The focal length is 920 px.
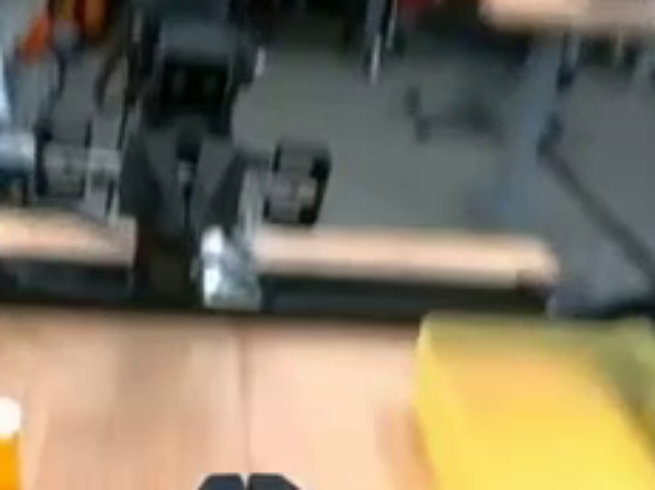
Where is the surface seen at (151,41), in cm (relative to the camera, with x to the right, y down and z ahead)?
(-10.9, -12.4, 56.5)

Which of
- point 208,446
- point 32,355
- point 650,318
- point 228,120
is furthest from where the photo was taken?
point 650,318

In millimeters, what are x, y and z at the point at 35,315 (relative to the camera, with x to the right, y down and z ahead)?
(-244, 58, 739)

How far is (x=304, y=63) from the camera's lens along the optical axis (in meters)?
4.439

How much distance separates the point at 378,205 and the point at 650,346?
2401 mm

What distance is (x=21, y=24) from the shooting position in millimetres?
2840

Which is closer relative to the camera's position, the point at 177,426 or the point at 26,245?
the point at 177,426

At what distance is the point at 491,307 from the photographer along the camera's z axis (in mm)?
834

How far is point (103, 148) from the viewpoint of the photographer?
575 millimetres

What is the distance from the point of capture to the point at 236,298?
2.529 ft

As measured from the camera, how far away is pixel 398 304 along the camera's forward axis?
80.9 cm

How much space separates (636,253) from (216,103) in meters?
2.749

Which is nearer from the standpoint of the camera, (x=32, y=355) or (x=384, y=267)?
(x=32, y=355)

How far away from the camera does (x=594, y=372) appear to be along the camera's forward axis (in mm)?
728

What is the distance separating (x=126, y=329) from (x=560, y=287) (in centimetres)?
39.1

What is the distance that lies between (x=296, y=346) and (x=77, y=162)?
271 millimetres

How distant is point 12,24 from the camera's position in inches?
110.50

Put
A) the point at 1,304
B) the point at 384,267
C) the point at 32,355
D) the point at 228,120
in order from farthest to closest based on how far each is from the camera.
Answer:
the point at 384,267
the point at 1,304
the point at 32,355
the point at 228,120

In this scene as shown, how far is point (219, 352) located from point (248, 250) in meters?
0.114

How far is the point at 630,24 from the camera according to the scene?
250.4cm

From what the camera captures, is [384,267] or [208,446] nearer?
[208,446]

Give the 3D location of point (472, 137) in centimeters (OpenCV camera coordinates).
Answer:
(53.5, -40.8, 381.7)
